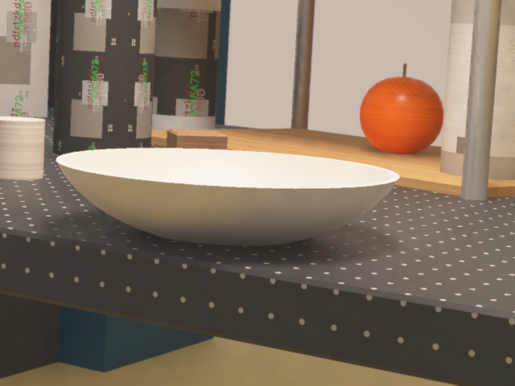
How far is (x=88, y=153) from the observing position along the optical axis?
624 millimetres

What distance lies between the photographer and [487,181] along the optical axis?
0.776m

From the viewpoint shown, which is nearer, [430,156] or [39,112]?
[430,156]

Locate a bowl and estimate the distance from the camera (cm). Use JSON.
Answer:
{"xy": [224, 203], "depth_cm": 52.2}

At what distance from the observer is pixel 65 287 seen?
55.8 cm

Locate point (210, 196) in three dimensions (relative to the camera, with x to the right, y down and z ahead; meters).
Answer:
(-0.019, 0.001, 0.519)

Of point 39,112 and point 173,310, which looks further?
point 39,112

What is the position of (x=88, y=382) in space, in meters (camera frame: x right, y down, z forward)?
(-0.393, 0.440, 2.988)

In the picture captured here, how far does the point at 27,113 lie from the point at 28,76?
35 millimetres

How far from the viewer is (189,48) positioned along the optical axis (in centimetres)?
114.0

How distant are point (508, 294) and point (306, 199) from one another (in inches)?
3.66

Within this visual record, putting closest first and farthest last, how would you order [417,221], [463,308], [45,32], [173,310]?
1. [463,308]
2. [173,310]
3. [417,221]
4. [45,32]

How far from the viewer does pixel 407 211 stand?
704 millimetres

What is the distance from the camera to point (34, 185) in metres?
0.732

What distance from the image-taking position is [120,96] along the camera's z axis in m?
0.841

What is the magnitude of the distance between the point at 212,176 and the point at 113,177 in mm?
134

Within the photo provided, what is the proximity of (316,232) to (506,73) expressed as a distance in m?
0.316

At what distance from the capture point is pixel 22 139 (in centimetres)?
75.1
